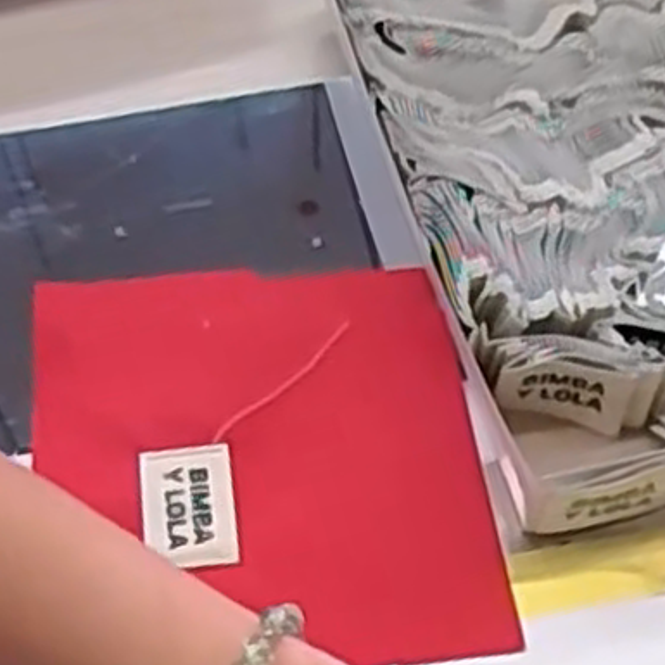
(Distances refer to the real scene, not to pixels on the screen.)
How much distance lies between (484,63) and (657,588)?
233 mm

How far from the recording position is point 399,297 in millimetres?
507

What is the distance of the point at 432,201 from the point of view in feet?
1.608

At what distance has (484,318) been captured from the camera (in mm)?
469

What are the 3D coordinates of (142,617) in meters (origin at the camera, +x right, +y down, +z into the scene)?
(-0.060, 0.090, 0.371)

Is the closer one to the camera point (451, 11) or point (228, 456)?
point (228, 456)

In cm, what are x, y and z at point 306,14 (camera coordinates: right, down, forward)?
(-1.4, -16.1, 62.3)

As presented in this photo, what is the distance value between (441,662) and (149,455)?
0.134m

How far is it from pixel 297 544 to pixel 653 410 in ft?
0.478

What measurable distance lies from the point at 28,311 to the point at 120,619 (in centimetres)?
17.4

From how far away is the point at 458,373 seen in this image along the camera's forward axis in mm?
489

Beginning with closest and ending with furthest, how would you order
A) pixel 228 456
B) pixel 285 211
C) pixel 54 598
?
pixel 54 598, pixel 228 456, pixel 285 211

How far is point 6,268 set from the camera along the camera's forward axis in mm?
517

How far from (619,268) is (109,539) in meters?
0.225

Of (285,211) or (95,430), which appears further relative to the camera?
(285,211)

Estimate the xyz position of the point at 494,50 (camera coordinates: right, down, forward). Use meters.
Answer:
(0.069, -0.121, 0.534)

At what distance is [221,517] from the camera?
449 millimetres

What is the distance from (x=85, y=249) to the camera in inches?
20.58

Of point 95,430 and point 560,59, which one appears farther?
point 560,59

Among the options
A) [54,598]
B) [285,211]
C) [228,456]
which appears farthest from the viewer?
[285,211]

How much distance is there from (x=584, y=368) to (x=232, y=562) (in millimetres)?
149

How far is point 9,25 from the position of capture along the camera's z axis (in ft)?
2.033

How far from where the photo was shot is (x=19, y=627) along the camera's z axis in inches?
14.62
